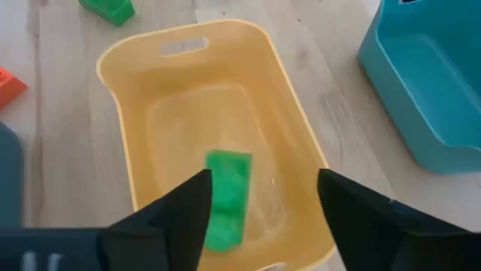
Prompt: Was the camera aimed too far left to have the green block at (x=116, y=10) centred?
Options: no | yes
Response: no

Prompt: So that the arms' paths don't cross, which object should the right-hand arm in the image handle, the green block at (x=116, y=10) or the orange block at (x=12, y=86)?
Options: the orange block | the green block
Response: the green block

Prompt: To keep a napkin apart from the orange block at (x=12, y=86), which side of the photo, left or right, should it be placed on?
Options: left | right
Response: right

